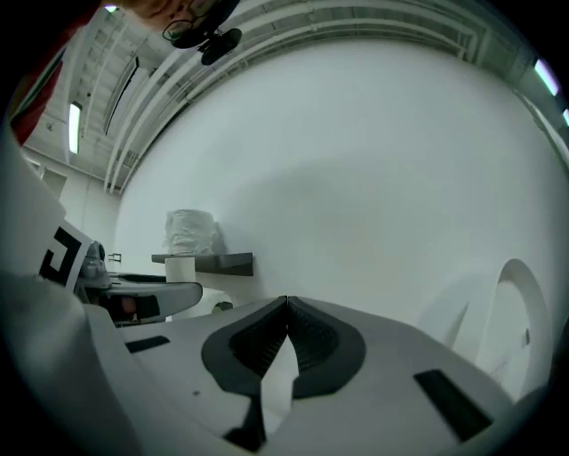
i need the depth for the point at <268, 207>
(Unit: inches) Leave out the unit.
11.0

Is the point at <388, 157> nearer the camera than the point at <265, 181>, or is it the reverse?
point at <388, 157>

What depth would a depth sensor at the camera report for the point at <305, 167>? (Unit: inches) Leave out the unit.
10.3

What's the range from the camera to the point at <292, 193>? (Unit: inches) Leave out the unit.
10.4

How far back from the lens is the point at <400, 152>? (Unit: inches) Leave out the unit.
7.8

Based on this photo, what's the distance between the point at <305, 167> and the point at <265, 181>? (Unit: inches) Leave out the unit.
3.7

the depth at the point at <343, 180>? (Unit: inches) Leave out the unit.
9.1

In the actual world, the point at <400, 152> is how far from the point at <268, 207>? (Unit: inches) Leave out the unit.
11.6

